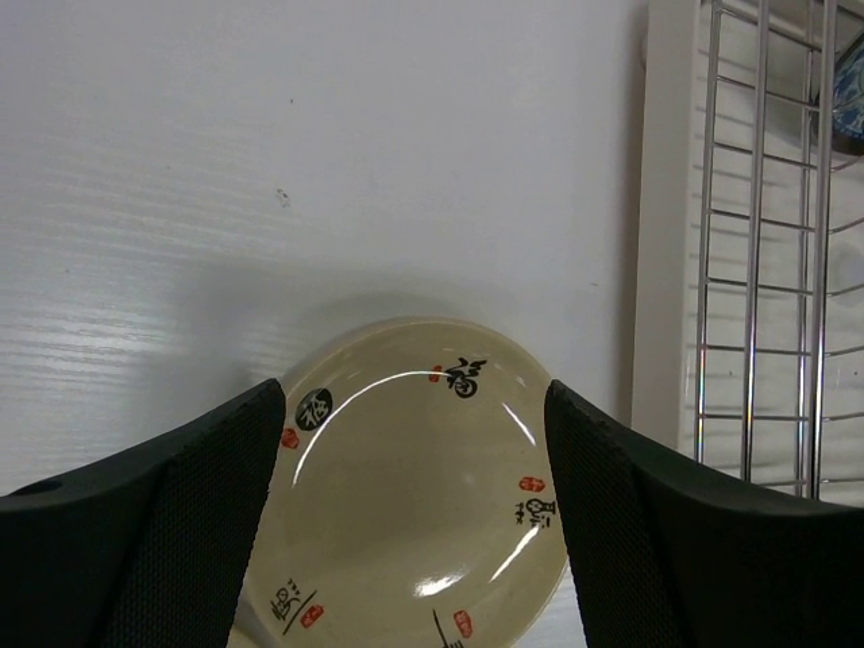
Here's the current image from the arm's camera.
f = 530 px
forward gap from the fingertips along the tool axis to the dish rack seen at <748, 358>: 6 cm
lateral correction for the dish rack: Right: 15 cm
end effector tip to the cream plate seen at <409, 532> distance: 10 cm
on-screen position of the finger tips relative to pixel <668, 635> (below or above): Above
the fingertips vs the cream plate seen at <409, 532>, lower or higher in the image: Higher
